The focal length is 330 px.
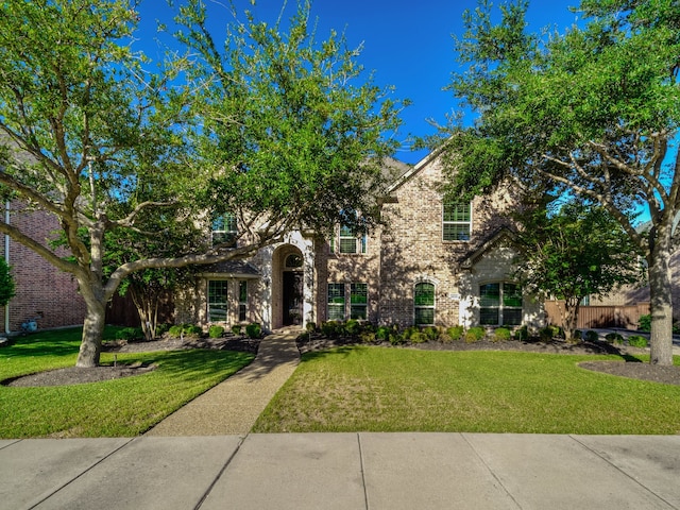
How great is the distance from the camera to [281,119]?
7.42m

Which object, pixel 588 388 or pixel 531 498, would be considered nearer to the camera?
pixel 531 498

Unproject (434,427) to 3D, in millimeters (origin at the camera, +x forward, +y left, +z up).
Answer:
(5027, -1422, -2611)

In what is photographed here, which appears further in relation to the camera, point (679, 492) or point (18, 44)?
point (18, 44)

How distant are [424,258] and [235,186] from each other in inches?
383

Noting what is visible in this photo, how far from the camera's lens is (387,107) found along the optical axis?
7930 millimetres

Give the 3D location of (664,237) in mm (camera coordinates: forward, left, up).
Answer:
(8938, -8726, 471)

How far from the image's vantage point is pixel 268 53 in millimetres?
7574

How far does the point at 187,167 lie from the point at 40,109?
9.76ft

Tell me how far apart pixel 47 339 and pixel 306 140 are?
14.7 meters

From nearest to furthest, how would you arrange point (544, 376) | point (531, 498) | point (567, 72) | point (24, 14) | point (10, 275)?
point (531, 498), point (24, 14), point (567, 72), point (544, 376), point (10, 275)

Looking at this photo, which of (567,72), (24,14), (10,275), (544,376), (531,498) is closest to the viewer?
(531,498)

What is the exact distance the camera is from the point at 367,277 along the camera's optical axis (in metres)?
16.3

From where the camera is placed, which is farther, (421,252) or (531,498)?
(421,252)

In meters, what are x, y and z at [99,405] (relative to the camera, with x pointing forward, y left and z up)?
(5.86, 4.24, -2.65)

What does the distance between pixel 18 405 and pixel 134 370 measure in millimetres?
2662

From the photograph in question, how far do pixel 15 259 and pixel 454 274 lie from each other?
20.1 metres

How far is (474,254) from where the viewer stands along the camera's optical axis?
13.9 metres

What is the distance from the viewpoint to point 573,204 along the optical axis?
39.1 ft

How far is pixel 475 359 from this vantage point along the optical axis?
34.1 ft

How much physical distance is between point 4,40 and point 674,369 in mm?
15341

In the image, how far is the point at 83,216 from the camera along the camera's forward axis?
30.7 feet

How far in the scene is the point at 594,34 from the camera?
793 cm
